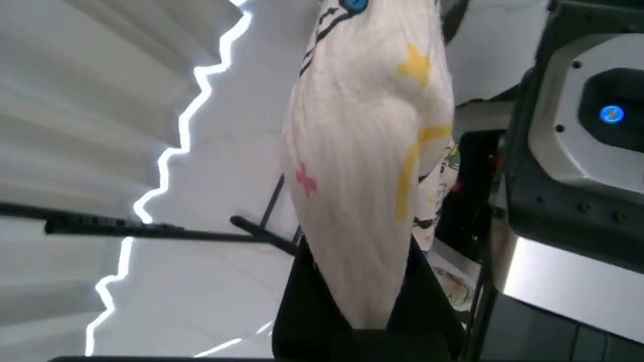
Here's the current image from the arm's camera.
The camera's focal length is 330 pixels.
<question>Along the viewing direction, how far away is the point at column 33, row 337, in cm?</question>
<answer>110.3 centimeters</answer>
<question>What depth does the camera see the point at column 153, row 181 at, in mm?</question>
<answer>1342 millimeters</answer>
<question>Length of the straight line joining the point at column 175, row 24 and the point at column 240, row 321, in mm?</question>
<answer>1075 millimeters</answer>
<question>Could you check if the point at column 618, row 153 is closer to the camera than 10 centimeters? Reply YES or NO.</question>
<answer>NO</answer>
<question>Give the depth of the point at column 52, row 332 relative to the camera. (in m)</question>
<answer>1.156 meters</answer>
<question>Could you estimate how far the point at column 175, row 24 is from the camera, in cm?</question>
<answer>114.8 centimeters</answer>
